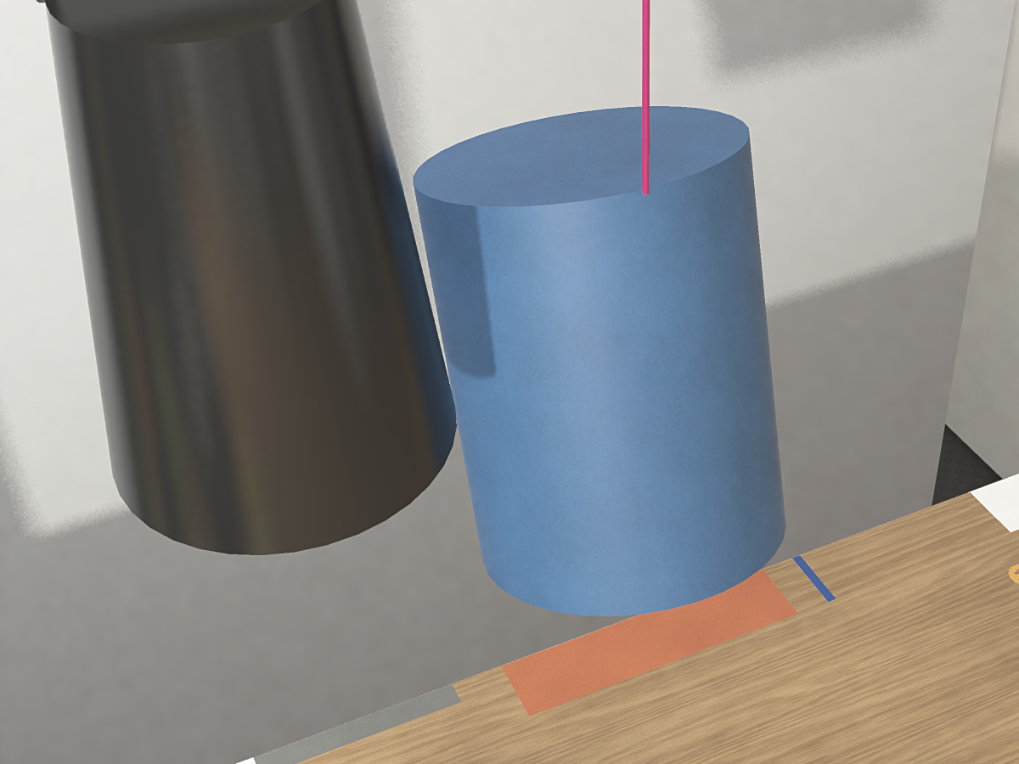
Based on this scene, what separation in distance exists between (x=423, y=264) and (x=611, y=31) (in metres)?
0.17

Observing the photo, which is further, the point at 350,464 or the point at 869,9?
the point at 869,9

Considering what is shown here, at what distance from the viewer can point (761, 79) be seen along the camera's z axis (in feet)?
3.02

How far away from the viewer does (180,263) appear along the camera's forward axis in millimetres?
260

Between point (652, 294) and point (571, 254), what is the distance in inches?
0.80

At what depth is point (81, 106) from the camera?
253mm

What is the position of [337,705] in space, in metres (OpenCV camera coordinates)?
(-0.124, 0.232, 1.091)

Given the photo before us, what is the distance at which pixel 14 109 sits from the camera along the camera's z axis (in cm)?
74.4

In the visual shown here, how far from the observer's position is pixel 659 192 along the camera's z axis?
1.064ft

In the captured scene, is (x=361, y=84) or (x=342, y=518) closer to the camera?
(x=361, y=84)

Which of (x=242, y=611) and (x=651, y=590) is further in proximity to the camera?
(x=242, y=611)

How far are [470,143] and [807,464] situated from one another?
0.81 meters

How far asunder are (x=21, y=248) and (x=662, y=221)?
21.40 inches

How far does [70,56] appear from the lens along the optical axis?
0.25 m

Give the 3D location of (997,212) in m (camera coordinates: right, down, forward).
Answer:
(0.451, -0.157, 1.404)

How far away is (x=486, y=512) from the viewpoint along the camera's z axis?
0.37 meters

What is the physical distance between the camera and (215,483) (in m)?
0.29
